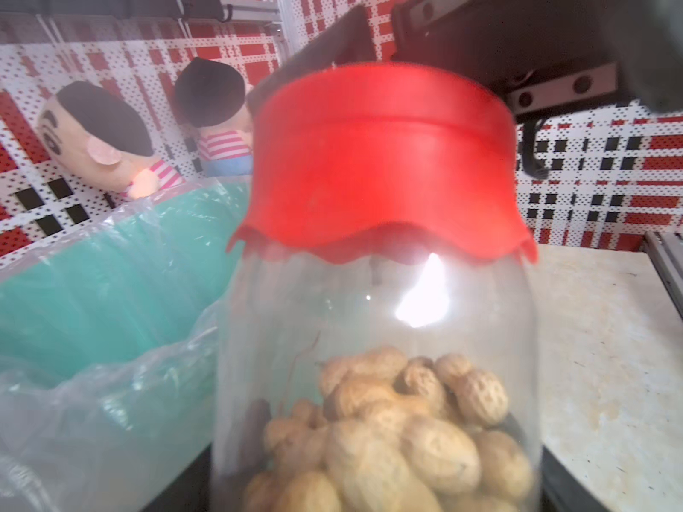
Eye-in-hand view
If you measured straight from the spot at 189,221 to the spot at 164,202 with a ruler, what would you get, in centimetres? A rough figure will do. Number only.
3
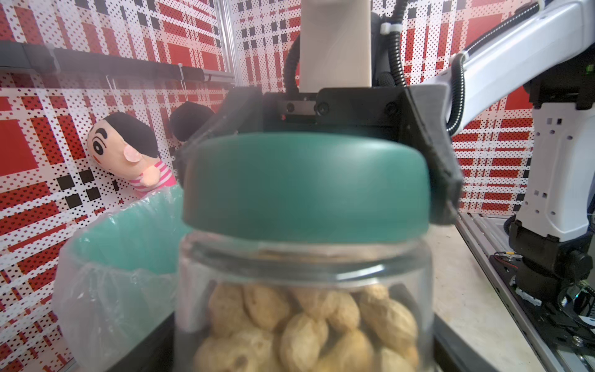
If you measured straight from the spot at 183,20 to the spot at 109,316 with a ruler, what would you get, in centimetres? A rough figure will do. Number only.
67
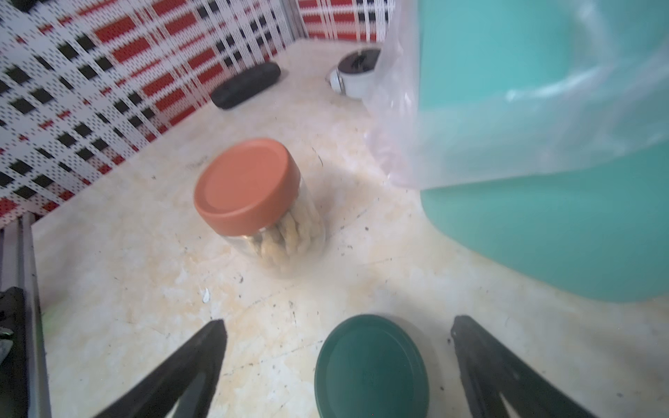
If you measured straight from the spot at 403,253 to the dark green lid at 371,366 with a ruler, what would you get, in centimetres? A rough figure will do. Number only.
10
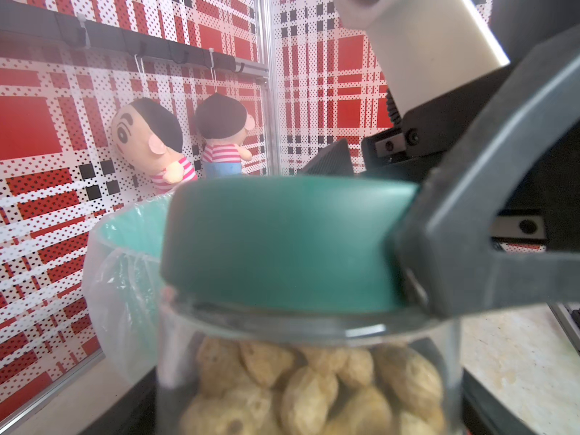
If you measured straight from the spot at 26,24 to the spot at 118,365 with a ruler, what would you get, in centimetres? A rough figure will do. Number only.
38
